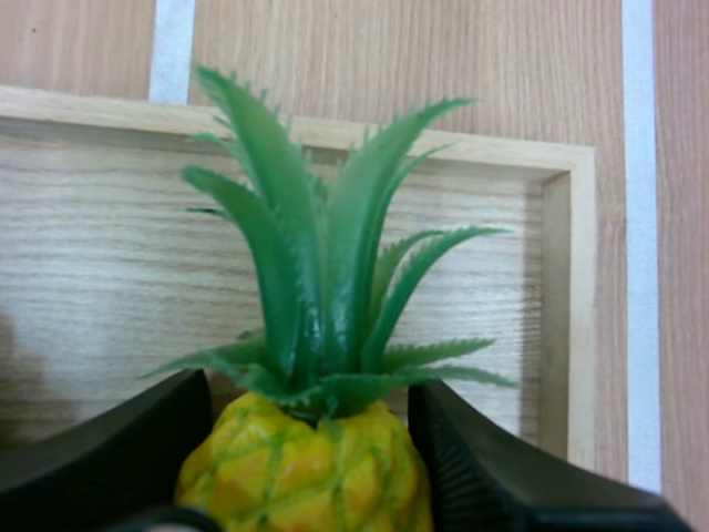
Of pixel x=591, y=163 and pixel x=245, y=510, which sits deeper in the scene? pixel x=591, y=163
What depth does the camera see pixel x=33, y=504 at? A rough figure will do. 6 cm
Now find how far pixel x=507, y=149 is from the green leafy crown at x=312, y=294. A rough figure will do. 7 cm
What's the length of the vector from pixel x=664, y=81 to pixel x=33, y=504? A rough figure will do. 21 cm
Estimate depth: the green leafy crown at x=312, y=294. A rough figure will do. 9 cm
